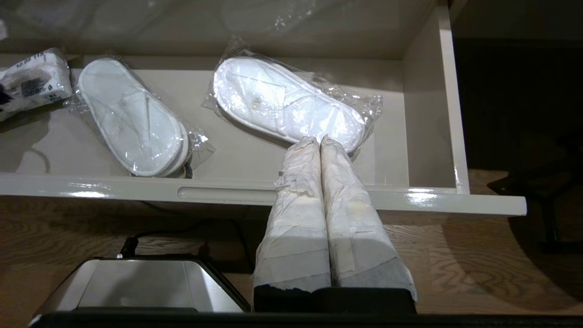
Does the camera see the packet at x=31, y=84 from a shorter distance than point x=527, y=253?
Yes
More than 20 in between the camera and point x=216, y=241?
Yes
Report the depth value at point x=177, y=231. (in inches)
Approx. 33.6 in
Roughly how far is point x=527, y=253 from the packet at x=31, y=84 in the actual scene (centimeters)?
Approx. 123.9 cm
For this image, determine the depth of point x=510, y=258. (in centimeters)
Approx. 83.5 cm
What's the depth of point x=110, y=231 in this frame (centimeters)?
Approx. 85.7 cm
